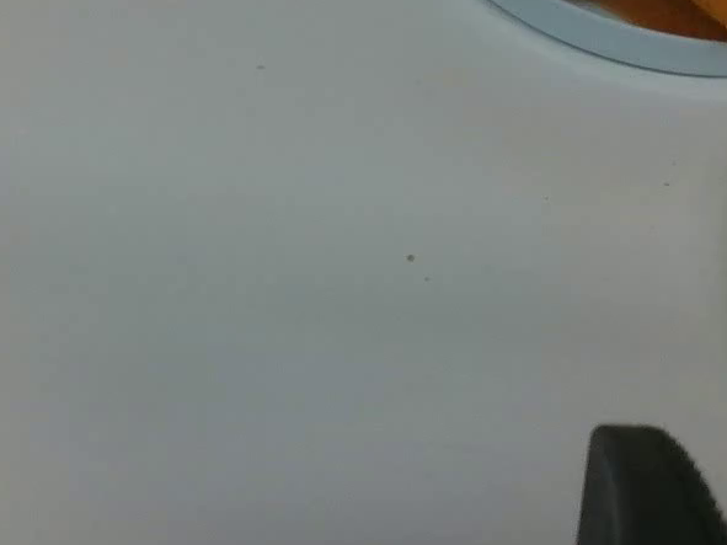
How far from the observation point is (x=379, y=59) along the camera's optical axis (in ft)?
1.134

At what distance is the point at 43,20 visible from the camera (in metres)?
0.326

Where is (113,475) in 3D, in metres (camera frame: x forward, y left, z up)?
(0.232, 0.052, -0.042)

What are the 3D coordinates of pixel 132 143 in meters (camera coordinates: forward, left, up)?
(0.299, 0.063, 0.035)

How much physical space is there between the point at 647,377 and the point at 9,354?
15.3 cm

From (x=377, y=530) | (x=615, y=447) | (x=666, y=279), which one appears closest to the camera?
(x=615, y=447)

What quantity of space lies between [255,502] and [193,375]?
0.034 m

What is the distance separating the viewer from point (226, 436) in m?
0.244

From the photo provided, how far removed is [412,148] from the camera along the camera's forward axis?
320 millimetres

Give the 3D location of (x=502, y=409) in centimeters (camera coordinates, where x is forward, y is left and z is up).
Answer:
(26.3, -3.3, -3.2)

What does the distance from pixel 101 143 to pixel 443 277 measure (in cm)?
9.9

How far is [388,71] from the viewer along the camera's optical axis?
0.342m

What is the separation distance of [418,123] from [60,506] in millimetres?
158

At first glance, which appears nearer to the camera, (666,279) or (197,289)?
(197,289)

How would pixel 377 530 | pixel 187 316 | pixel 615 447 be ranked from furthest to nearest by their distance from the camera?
pixel 187 316 > pixel 377 530 > pixel 615 447

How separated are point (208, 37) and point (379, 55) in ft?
0.176

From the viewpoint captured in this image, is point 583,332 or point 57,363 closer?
point 57,363

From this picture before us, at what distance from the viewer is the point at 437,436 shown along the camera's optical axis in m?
0.255

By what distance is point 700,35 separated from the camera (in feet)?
1.214

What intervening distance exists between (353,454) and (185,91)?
126mm

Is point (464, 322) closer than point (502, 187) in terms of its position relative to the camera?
Yes

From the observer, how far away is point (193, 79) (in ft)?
1.055

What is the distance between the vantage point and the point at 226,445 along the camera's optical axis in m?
0.242
